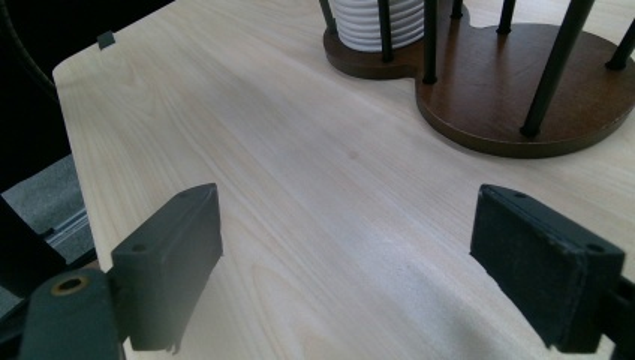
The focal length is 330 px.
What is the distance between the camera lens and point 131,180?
225mm

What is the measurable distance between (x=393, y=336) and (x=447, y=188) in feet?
0.24

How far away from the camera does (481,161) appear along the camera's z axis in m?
0.16

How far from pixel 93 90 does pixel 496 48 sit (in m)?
0.36

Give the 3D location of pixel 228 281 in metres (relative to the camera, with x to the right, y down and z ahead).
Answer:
(-0.043, 0.050, 0.158)

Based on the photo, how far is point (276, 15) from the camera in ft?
1.09

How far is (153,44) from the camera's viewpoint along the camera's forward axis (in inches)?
14.50

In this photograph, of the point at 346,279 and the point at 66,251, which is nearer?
the point at 346,279

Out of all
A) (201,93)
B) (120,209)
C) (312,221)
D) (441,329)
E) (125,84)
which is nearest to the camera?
(441,329)

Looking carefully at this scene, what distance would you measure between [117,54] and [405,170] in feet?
1.22

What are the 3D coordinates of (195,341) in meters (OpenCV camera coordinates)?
(-0.054, 0.072, 0.144)

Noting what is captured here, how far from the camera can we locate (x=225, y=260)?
0.544ft

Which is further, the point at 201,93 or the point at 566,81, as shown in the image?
the point at 201,93

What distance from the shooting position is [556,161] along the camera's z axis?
0.15 meters

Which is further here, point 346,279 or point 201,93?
point 201,93

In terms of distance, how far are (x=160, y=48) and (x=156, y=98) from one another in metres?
0.10

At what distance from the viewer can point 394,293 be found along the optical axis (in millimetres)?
135

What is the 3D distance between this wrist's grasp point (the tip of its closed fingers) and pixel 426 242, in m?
0.06

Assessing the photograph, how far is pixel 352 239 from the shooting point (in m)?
0.16

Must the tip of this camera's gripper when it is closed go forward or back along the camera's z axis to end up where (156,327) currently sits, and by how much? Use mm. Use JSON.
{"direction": "back", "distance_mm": 48}

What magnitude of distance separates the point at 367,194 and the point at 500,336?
82mm

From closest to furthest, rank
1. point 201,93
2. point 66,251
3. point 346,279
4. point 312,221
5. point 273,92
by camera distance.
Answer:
1. point 346,279
2. point 312,221
3. point 273,92
4. point 201,93
5. point 66,251

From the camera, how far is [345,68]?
0.23 m

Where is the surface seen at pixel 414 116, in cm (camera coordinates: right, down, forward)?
(5.9, -3.8, 19.6)

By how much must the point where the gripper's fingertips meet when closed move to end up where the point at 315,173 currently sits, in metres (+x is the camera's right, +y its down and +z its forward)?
(-0.010, -0.010, 0.075)

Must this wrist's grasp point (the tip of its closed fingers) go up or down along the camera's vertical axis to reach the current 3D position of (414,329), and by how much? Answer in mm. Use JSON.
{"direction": "down", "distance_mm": 51}

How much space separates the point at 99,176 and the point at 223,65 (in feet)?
0.45
